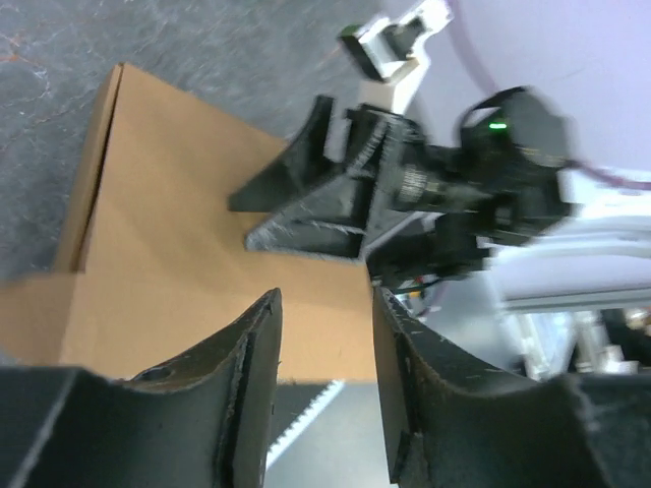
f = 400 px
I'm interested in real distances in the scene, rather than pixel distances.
Query: How far does the spot at (108, 102) sit from the spot at (303, 245)? Roughly is fine.
Result: Approx. 7 inches
Query: Roughly how far is the spot at (276, 363) from the spot at (604, 146) in the actual scene? Roughly is fine.
Result: Approx. 29 inches
Query: What distance separates the spot at (304, 336) from the spot at (216, 449)? Roughly is fine.
Result: Approx. 11 inches
